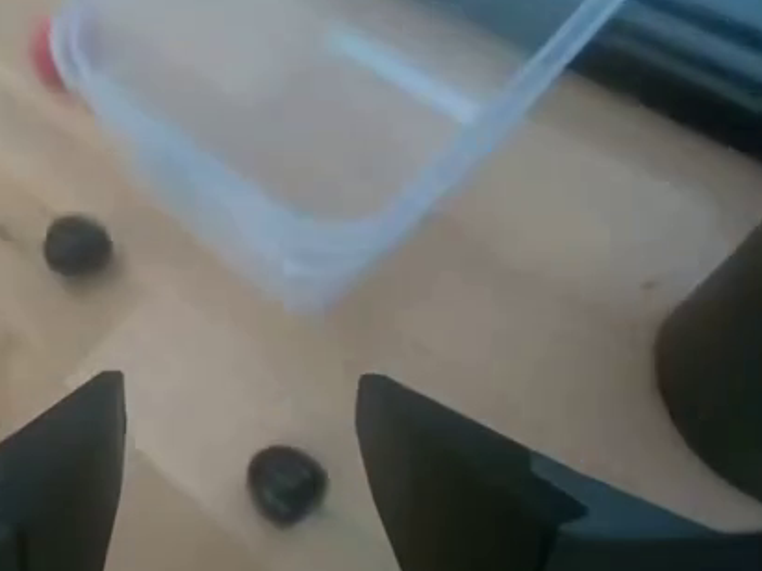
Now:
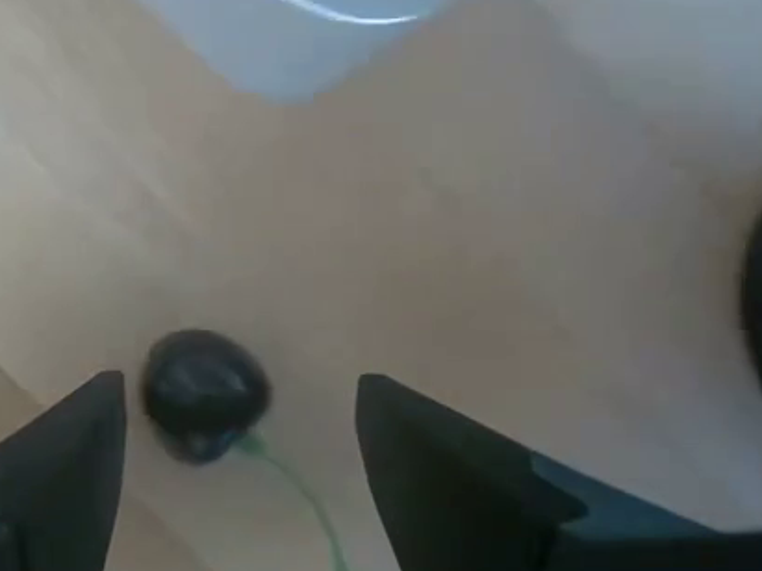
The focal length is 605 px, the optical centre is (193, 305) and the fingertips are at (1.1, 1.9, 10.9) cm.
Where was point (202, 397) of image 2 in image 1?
[284, 479]
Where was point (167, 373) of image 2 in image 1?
[262, 470]
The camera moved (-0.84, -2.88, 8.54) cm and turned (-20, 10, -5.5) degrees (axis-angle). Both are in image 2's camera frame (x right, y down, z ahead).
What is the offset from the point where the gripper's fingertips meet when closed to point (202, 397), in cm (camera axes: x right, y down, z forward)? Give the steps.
Same point in image 1: (284, 479)
Lens distortion: small
Corrected for the turn = (284, 479) rotated by (20, -10, 5.5) degrees = (169, 265)
Shift in y = 265 - 397 = -132 px
Pixels from centre = 265 - 305 = -40 px
Depth = (focal length × move down - pixels from centre × move ahead) / shift = (605 × (-2.88) - (-40) × 8.54) / (-132) = (-1742.4 - (-341.6)) / (-132) = -1400.8 / (-132) = 10.6 cm
Right of the camera = (x - centre x) × depth / focal length = (202 - 193) × 10.6 / 605 = 0.2 cm
Down from the camera = (y - centre y) × depth / focal length = (397 - 305) × 10.6 / 605 = 1.6 cm
Offset = (right, down, depth) - fingertips = (0.2, 1.6, 10.6) - (1.1, 1.9, 10.9) = (-0.9, -0.3, -0.3) cm
Would the fingertips close on that exact spot? yes
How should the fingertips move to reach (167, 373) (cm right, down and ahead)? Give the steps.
Same point in image 1: (262, 470)
Lens distortion: small
Corrected for the turn = (262, 470) rotated by (20, -10, 5.5) degrees = (149, 255)
Shift in y = 255 - 373 = -118 px
Pixels from centre = 255 - 305 = -50 px
Depth = (focal length × move down - pixels from centre × move ahead) / shift = (605 × (-2.88) - (-50) × 8.54) / (-118) = (-1742.4 - (-427)) / (-118) = -1315.4 / (-118) = 11.1 cm
Right of the camera = (x - centre x) × depth / focal length = (167 - 193) × 11.1 / 605 = -0.5 cm
Down from the camera = (y - centre y) × depth / focal length = (373 - 305) × 11.1 / 605 = 1.2 cm
Offset = (right, down, depth) - fingertips = (-0.5, 1.2, 11.1) - (1.1, 1.9, 10.9) = (-1.6, -0.7, 0.2) cm
Would the fingertips close on that exact spot? yes
